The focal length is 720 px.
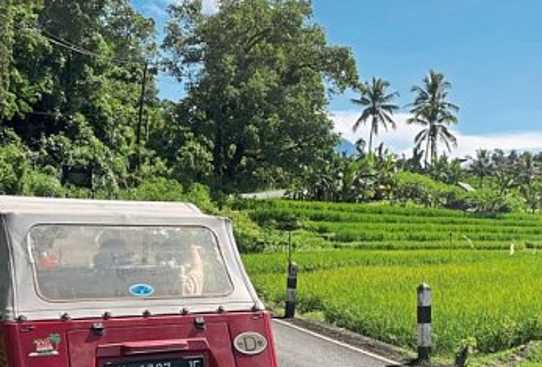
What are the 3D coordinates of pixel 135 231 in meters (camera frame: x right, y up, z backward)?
(-0.87, -0.32, -4.79)

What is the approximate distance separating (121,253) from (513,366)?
22.6ft

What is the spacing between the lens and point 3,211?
4625mm

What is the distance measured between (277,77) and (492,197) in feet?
100

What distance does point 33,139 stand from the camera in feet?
127

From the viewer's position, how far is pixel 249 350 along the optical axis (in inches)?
174

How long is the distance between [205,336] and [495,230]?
1720 inches

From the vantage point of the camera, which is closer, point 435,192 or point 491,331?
point 491,331

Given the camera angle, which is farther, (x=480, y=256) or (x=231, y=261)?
(x=480, y=256)

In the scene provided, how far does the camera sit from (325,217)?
134 feet

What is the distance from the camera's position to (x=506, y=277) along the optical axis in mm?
18796

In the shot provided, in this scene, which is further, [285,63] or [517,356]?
[285,63]

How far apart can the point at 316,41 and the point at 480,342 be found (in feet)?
154

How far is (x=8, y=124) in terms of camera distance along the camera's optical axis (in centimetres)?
3858

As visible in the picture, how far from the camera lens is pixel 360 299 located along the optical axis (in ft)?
45.0

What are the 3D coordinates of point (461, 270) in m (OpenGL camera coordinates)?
(5.78, -2.65, -21.14)

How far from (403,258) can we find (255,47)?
1223 inches

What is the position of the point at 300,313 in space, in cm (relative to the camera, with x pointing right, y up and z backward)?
(59, -254, -1391)

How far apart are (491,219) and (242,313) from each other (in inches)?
1944

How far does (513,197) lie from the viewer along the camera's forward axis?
77075 millimetres

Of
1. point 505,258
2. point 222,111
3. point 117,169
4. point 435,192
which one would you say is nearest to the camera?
point 505,258

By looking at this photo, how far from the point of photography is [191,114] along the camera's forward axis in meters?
51.8

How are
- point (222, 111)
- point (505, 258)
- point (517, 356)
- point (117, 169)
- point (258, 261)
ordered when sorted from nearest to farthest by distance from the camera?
point (517, 356) → point (258, 261) → point (505, 258) → point (117, 169) → point (222, 111)
